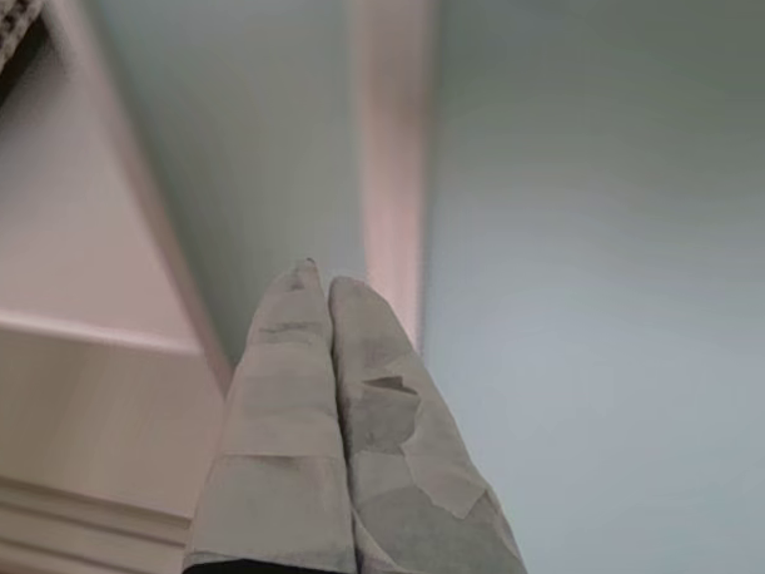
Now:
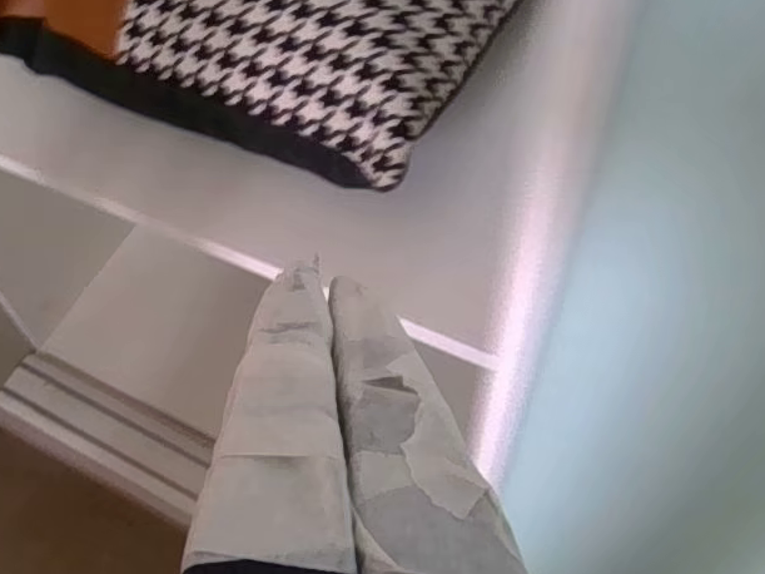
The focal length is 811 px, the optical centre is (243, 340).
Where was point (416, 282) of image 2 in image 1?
[9, 273]
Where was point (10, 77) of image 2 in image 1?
out of view
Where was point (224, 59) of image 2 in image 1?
out of view
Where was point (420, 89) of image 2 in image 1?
out of view
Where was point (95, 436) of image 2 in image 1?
out of view
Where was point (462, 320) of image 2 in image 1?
[52, 296]
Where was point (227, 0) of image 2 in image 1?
out of view
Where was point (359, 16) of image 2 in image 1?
out of view
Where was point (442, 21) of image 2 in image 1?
out of view
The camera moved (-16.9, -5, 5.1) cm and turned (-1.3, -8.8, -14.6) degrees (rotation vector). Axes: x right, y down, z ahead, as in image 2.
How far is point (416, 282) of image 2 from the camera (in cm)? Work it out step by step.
Match in image 1: (9, 273)
Lens distortion: small
Without the rotation = (9, 273) rotated by (1.3, 8.8, 14.6) degrees = (163, 217)
Disparity in x = 163 - 416 = -253 px
Pixels from centre = 163 - 243 = -80 px
Depth = (focal length · move right - pixels from centre · move ahead) / disparity = (811 · (-16.9) - (-80) · 5.1) / (-253) = (-13705.9 - (-408)) / (-253) = -13297.9 / (-253) = 52.6 cm
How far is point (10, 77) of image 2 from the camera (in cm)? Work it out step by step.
Match in image 1: out of view, so can't triangulate
Estimated depth ≈ 68.4 cm
